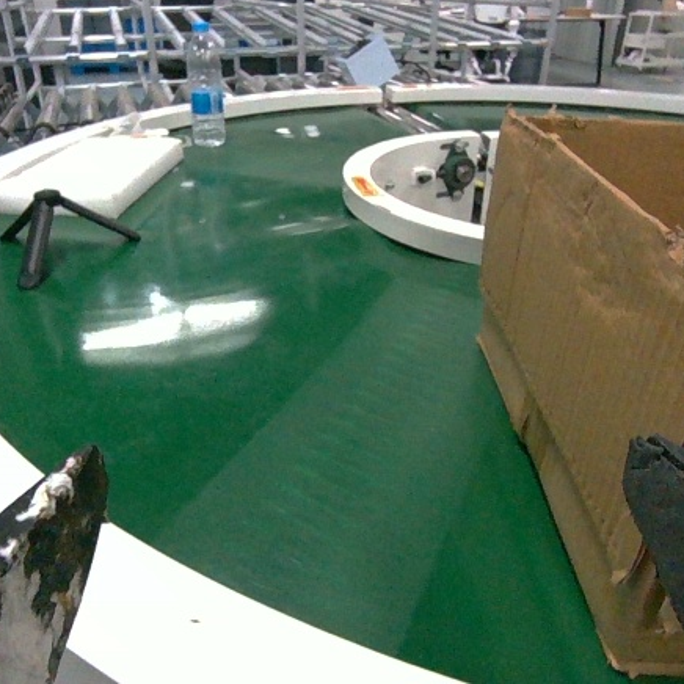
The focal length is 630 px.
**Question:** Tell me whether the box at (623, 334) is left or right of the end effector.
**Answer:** right

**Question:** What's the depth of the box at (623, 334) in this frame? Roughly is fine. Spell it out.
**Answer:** two hundred eighty-two millimetres

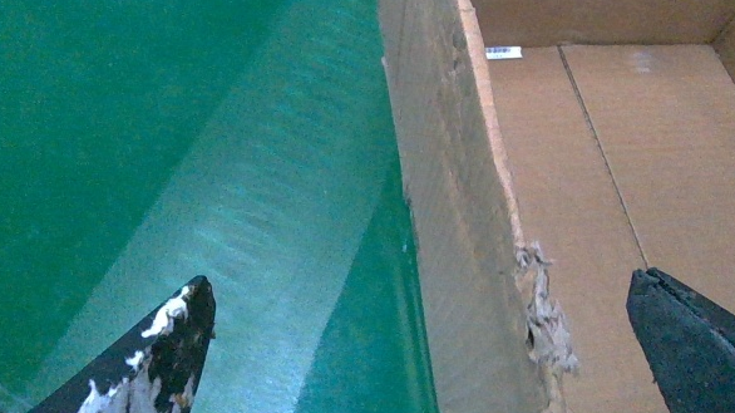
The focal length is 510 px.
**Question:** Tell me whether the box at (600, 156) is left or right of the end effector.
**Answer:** right

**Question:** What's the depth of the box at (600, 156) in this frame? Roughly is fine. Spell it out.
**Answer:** three hundred eighty-seven millimetres

